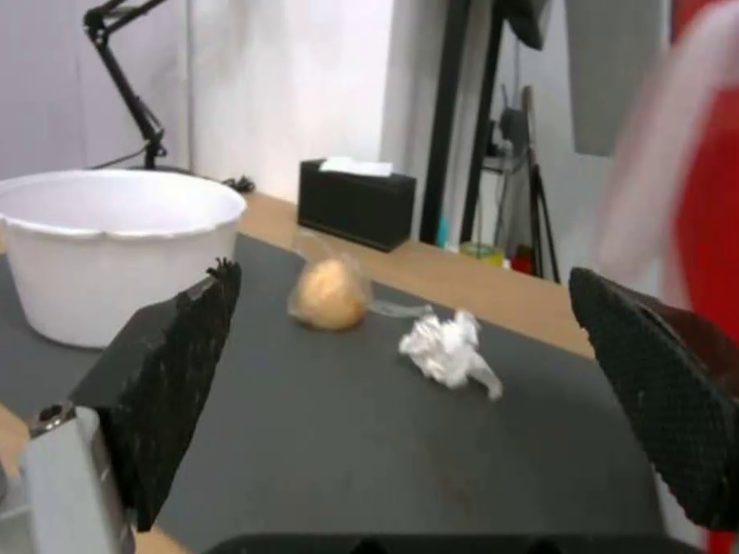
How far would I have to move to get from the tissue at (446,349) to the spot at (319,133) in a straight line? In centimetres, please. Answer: Around 61.8 centimetres, point to point.
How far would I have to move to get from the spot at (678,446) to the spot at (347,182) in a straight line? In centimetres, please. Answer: Around 67.5 centimetres, point to point.
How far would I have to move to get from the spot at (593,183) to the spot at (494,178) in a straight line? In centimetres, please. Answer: Around 116.4 centimetres, point to point.
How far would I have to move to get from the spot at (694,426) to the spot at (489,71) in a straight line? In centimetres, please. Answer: Around 139.8 centimetres, point to point.
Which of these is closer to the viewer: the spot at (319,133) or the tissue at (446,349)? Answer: The tissue at (446,349) sits closer.
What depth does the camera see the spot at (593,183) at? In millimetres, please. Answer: I'd say 2597 millimetres.
